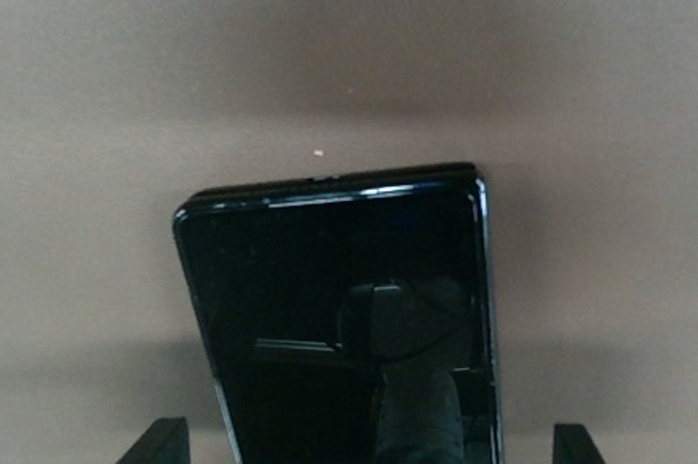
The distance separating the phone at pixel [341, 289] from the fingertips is 2 inches.
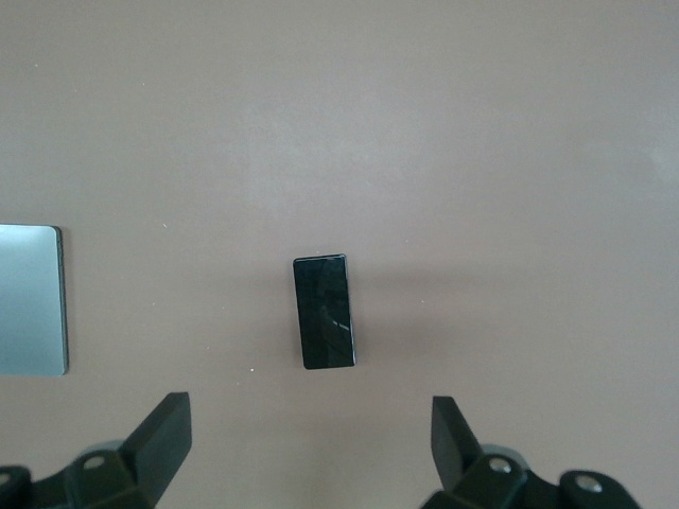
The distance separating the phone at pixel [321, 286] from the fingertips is 16 inches.
